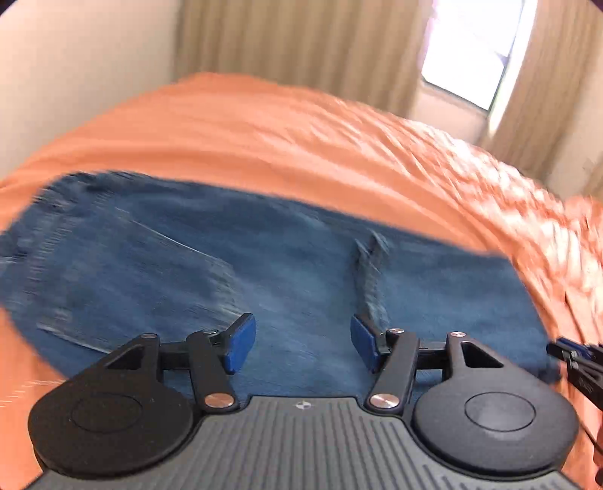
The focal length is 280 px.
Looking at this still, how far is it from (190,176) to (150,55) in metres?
1.32

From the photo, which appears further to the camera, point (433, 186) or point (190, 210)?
point (433, 186)

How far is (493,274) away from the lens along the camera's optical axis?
0.36m

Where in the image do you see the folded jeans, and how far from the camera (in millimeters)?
(264, 287), 234 millimeters

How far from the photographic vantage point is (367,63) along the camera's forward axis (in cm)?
122.7

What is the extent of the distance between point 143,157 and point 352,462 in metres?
0.42

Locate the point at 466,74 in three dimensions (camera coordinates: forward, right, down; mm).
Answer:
(1370, 1079, -1195)

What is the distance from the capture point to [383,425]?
0.05 meters

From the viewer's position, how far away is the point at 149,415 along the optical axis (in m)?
0.05

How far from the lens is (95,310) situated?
15.6 cm

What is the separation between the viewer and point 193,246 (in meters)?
0.23

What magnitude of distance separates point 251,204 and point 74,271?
0.618 ft

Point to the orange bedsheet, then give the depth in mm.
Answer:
(302, 143), 498 mm

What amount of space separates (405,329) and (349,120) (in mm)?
634

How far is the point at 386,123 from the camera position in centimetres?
78.5

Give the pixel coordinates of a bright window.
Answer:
(471, 49)

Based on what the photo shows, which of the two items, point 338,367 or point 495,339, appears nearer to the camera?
point 338,367

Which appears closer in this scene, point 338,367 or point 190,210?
point 338,367

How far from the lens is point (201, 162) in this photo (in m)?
0.37

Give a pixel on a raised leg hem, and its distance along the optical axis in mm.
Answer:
(371, 279), 293 mm

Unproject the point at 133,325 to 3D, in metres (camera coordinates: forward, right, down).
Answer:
(0.158, -0.116, 0.049)
